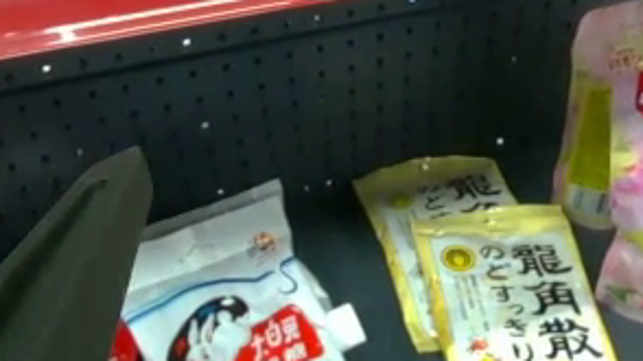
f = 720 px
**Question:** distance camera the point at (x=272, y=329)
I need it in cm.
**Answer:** 50.5

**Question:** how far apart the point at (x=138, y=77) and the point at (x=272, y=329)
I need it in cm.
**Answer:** 21.1

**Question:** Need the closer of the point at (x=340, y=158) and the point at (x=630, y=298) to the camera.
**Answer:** point at (x=630, y=298)

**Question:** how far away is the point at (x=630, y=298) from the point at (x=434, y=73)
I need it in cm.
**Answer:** 24.4

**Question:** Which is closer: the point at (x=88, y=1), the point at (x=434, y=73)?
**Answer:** point at (x=88, y=1)

